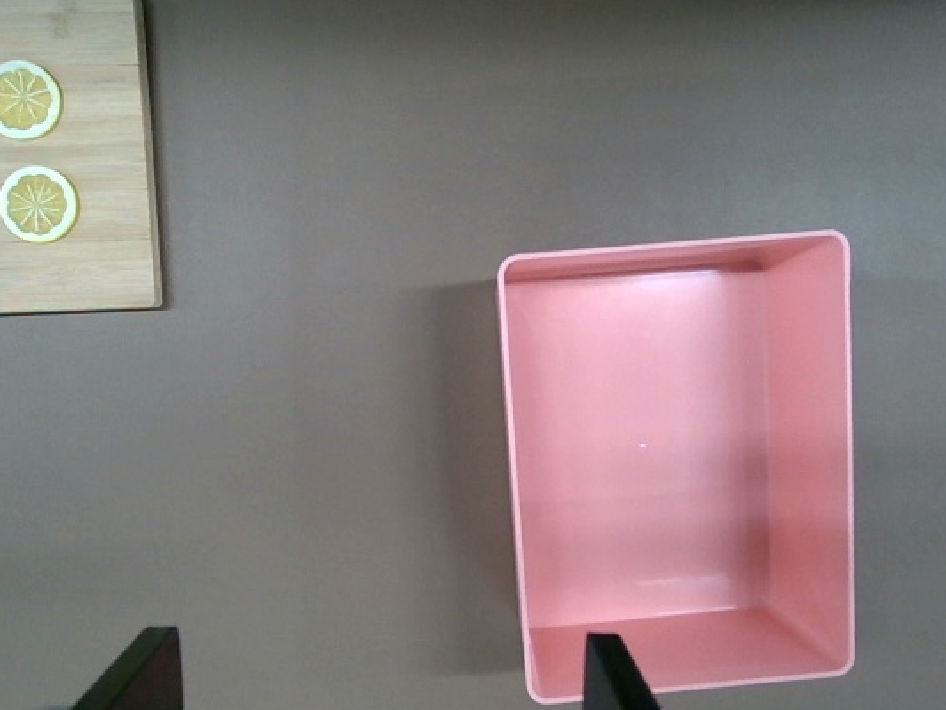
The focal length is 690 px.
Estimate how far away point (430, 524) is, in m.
0.582
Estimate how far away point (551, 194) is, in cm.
55.8
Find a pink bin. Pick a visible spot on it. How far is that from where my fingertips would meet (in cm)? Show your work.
Where the fingertips would meet: pixel (388, 645), depth ≈ 16.4 cm
Pink bin: pixel (680, 373), depth ≈ 57.4 cm
Forward = object depth - fingertip depth = 57.4 - 16.4 = 41.0 cm
Right of the fingertips ≈ 21.7 cm
Down from the fingertips ≈ -7.8 cm
Distance = sqrt(forward^2 + right^2 + down^2) = sqrt(41.0^2 + 21.7^2 + (-7.8)^2) = 47.0 cm
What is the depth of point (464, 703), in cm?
59.9
